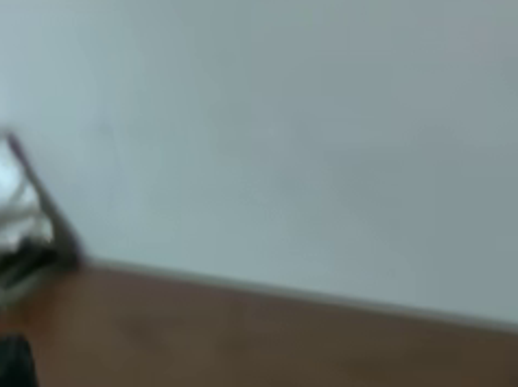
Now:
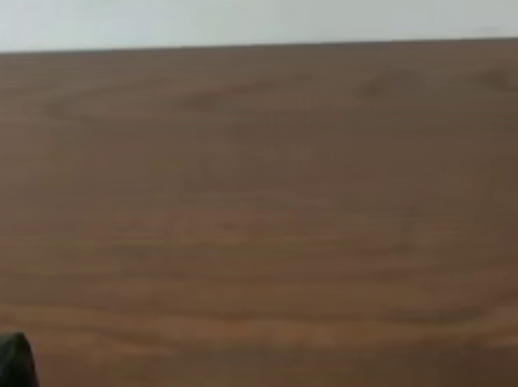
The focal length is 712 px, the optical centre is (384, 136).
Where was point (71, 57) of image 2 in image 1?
[242, 290]
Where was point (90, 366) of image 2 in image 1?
out of view
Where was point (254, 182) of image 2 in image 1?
out of view
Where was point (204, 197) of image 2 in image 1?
out of view
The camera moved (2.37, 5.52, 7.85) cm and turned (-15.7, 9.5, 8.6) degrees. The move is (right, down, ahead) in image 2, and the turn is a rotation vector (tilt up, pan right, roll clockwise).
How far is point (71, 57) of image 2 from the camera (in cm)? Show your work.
In image 1: (242, 290)
Lens distortion: small
Corrected for the turn = (242, 290) rotated by (15.7, -9.5, -8.6) degrees = (130, 124)
Parallax in y = 124 - 57 = 67 px
Pixels from centre = 124 - 136 = -12 px
Depth = (focal length * move down - pixels from centre * move ahead) / parallax = (712 * 5.52 - (-12) * 7.85) / 67 = (3930.24 - (-94.2)) / 67 = 4024.44 / 67 = 60.1 cm
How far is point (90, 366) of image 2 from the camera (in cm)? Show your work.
In image 1: out of view, so can't triangulate
Depth by eye ≈ 31.4 cm
